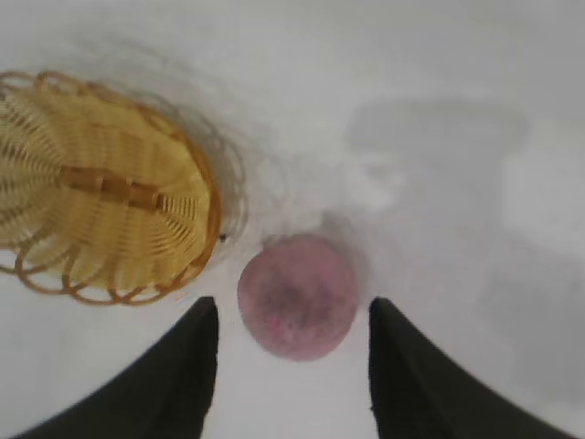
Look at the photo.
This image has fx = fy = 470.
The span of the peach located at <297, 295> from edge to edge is 6.4 cm.
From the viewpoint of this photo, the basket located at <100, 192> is 27.7 cm away.
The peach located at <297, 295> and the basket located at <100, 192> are 14.2 cm apart.
